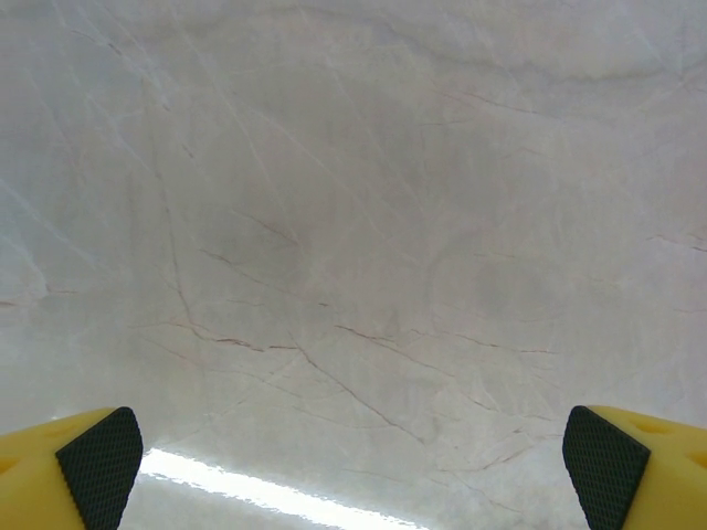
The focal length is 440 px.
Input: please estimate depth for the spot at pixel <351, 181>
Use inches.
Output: 6.1
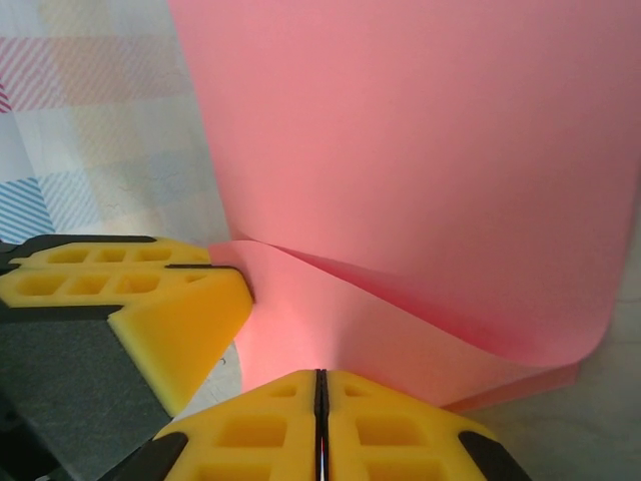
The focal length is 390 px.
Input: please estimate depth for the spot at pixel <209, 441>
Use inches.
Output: 2.4
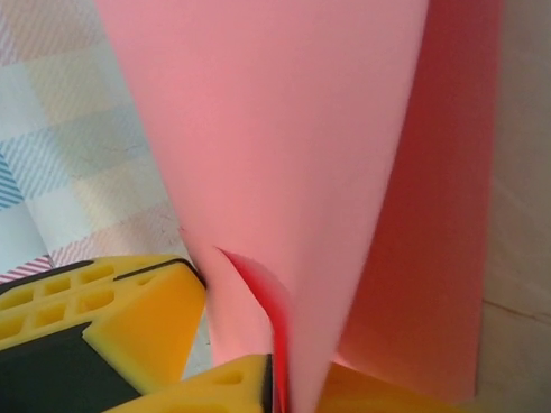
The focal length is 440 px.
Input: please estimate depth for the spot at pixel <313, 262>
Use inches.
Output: 3.4
